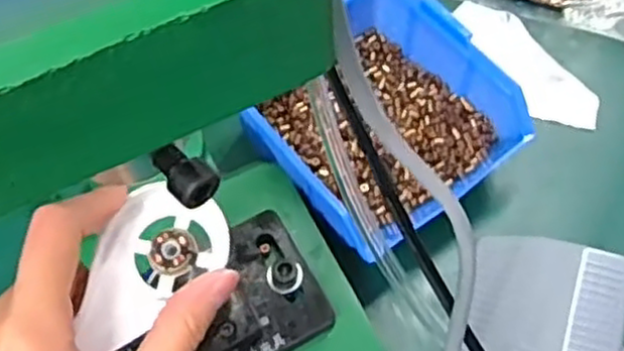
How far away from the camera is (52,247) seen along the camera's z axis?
0.766ft

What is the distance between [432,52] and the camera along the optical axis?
432 millimetres

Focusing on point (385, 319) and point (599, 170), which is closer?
point (385, 319)

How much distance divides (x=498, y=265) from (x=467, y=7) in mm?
191

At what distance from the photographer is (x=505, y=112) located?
40.2 centimetres

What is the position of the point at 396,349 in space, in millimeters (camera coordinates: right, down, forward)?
(43, 89, 382)

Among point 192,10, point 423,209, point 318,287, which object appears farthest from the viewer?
point 423,209

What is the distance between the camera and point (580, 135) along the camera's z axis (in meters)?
0.45

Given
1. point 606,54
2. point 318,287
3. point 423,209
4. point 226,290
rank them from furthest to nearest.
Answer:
point 606,54 → point 423,209 → point 318,287 → point 226,290

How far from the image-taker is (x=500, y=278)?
38.3 centimetres

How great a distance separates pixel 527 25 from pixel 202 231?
11.51 inches

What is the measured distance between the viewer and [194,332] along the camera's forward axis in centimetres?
25.4

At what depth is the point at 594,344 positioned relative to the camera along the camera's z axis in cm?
35.5

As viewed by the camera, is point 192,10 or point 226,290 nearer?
point 192,10

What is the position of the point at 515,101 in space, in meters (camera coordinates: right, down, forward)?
(0.109, -0.040, 0.394)

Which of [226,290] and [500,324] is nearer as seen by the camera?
[226,290]

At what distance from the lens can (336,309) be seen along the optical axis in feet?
1.17

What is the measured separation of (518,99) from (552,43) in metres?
0.10

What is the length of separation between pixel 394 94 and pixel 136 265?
0.21m

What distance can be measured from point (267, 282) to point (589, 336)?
0.16 metres

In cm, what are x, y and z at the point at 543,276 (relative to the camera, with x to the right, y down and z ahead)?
(11.9, 5.2, 38.0)

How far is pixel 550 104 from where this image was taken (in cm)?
45.6

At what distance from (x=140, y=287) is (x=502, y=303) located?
0.628ft
